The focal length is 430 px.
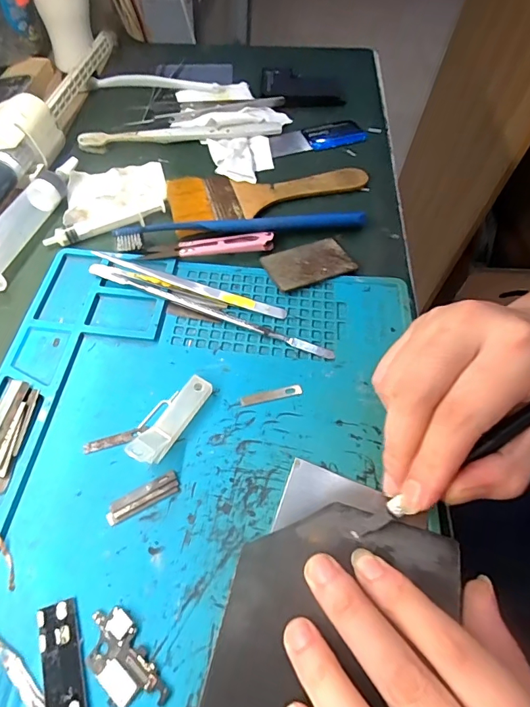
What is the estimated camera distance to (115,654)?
7.50 inches

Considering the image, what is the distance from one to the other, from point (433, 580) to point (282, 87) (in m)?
0.42

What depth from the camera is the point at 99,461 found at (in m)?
0.23

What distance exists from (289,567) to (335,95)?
1.340 feet

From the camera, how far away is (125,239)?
0.975ft

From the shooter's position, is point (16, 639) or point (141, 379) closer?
point (16, 639)

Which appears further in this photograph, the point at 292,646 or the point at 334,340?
the point at 334,340

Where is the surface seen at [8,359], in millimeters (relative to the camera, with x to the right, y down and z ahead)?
(-158, 3, 250)

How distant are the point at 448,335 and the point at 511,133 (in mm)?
644

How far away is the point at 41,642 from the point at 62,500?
58 millimetres

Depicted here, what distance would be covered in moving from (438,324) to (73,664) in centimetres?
22.1

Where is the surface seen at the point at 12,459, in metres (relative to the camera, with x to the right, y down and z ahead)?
(-0.135, 0.055, 0.223)

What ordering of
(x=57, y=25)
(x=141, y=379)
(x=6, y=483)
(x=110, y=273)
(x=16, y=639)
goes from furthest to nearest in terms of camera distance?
1. (x=57, y=25)
2. (x=110, y=273)
3. (x=141, y=379)
4. (x=6, y=483)
5. (x=16, y=639)

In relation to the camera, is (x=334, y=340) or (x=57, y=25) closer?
(x=334, y=340)

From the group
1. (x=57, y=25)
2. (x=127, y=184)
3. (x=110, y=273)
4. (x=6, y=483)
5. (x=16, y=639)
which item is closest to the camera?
(x=16, y=639)

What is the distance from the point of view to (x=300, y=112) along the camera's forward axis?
15.90 inches

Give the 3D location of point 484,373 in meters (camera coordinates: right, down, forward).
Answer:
(0.093, 0.007, 0.200)

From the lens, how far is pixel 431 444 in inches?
8.06

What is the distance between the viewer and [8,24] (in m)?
0.38

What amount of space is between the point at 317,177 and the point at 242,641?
0.31m

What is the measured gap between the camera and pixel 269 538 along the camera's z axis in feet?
0.71

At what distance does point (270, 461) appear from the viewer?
237mm

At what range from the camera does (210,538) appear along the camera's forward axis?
21.7 cm
